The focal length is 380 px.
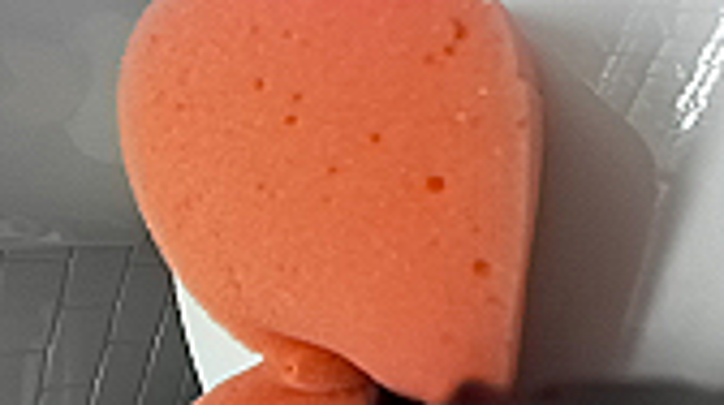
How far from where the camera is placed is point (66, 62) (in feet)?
0.971

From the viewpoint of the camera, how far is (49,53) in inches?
11.42

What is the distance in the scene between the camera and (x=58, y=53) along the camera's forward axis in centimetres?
29.2

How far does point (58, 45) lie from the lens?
0.290m
